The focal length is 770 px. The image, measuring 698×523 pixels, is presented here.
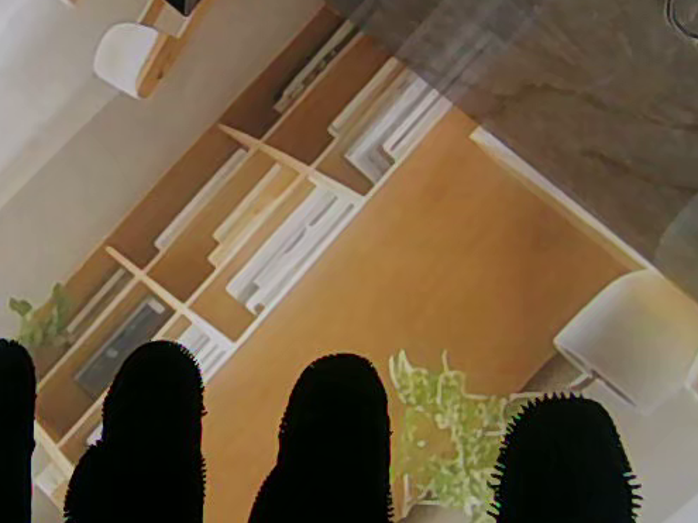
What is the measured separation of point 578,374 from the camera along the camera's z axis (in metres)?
0.562

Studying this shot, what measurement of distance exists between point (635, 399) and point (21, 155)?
42.5 cm

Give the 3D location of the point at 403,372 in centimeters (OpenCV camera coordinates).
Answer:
(3.1, 7.2, 53.3)

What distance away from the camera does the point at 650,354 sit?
563 millimetres

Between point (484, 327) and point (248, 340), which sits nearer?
point (248, 340)

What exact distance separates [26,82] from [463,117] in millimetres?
292

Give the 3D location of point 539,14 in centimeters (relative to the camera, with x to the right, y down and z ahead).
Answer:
(7.5, -10.4, 36.2)

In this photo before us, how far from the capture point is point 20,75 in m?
0.481

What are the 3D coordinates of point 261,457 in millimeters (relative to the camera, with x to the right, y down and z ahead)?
(-57, 127, 504)

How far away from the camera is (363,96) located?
53.8cm

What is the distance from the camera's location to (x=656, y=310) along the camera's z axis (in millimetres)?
565

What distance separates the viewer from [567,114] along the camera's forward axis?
0.436 metres

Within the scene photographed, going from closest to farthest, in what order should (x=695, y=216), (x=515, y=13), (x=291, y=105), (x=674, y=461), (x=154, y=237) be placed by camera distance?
1. (x=515, y=13)
2. (x=695, y=216)
3. (x=154, y=237)
4. (x=291, y=105)
5. (x=674, y=461)

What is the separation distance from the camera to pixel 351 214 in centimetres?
52.9

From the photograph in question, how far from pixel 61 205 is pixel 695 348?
413 millimetres

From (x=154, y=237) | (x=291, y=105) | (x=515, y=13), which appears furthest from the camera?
(x=291, y=105)

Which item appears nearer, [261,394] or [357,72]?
[261,394]

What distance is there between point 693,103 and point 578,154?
13.2cm

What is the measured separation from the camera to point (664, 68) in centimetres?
33.4

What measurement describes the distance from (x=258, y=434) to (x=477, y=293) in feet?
0.558

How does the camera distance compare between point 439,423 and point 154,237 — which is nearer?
point 154,237

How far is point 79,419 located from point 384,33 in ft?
1.029

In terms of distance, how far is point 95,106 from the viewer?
1.615 ft
